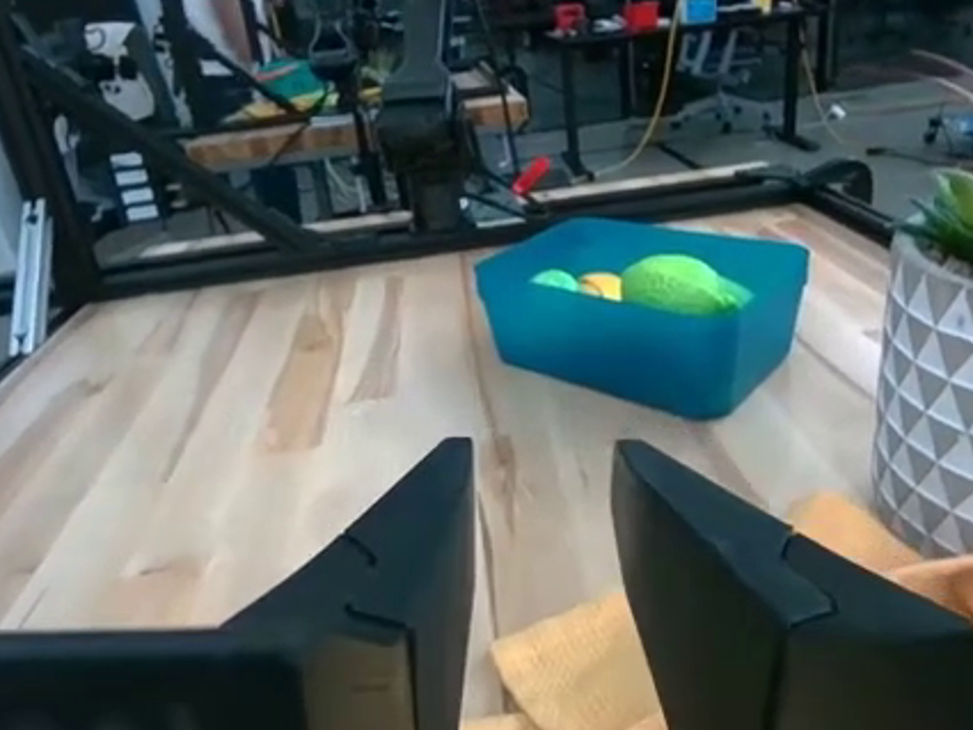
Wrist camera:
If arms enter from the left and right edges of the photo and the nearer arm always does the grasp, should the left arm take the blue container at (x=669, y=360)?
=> no
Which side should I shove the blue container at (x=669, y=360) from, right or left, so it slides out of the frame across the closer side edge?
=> left
